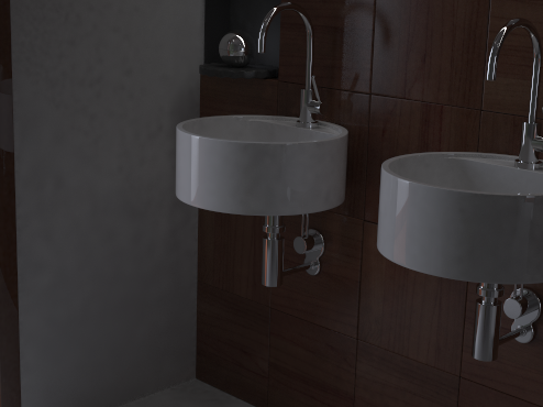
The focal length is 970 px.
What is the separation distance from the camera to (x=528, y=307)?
2.11 m

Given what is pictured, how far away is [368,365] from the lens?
98.7 inches

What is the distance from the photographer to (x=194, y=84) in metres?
2.79

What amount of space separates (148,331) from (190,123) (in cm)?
73

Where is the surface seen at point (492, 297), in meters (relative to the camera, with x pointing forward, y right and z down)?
(2.00, 0.45, 0.19)

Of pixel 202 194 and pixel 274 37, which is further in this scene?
pixel 274 37

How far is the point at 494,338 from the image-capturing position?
2.02 meters

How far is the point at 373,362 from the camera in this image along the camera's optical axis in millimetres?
2493

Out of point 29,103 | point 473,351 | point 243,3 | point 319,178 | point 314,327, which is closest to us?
point 473,351

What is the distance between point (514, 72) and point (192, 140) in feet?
2.39

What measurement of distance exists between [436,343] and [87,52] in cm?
115

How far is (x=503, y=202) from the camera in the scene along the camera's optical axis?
5.67ft

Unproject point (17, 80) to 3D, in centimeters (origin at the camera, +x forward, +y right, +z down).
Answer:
(239, -62, -30)

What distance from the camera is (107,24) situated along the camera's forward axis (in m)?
2.54

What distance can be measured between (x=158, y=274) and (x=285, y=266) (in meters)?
0.40

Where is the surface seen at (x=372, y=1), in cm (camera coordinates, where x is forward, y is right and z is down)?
(233, 24, -48)

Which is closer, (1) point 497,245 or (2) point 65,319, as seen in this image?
(1) point 497,245

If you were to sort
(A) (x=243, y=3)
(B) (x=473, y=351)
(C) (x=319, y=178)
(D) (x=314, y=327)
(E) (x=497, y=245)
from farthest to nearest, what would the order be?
(A) (x=243, y=3), (D) (x=314, y=327), (C) (x=319, y=178), (B) (x=473, y=351), (E) (x=497, y=245)

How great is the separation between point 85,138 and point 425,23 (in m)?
0.94

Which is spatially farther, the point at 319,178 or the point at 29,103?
the point at 29,103

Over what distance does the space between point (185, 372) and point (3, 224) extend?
2.70 ft

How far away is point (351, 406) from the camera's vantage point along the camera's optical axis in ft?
8.44

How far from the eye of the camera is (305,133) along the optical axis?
2.43 m
